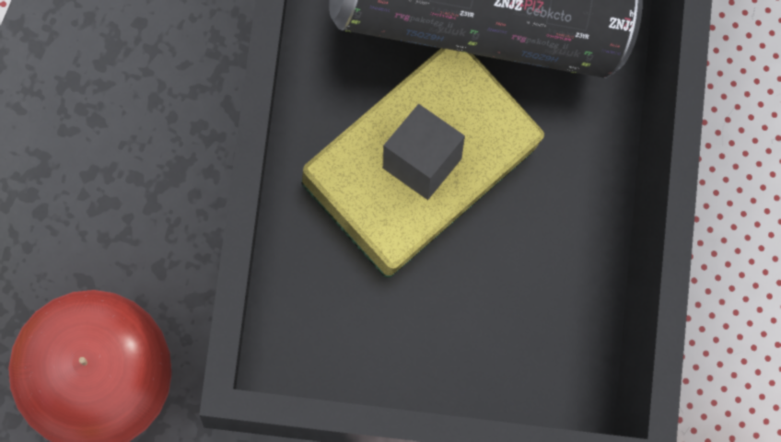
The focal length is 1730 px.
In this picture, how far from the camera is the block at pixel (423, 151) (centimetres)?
75.3
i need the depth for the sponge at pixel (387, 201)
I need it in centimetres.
77.8
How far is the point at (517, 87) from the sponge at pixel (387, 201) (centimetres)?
9.6
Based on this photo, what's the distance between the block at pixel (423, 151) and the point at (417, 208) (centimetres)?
3.5
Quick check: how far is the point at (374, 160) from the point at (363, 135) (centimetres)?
1.3
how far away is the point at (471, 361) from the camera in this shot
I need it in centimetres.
79.9
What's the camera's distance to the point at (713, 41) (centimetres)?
84.2
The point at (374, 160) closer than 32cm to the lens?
No.
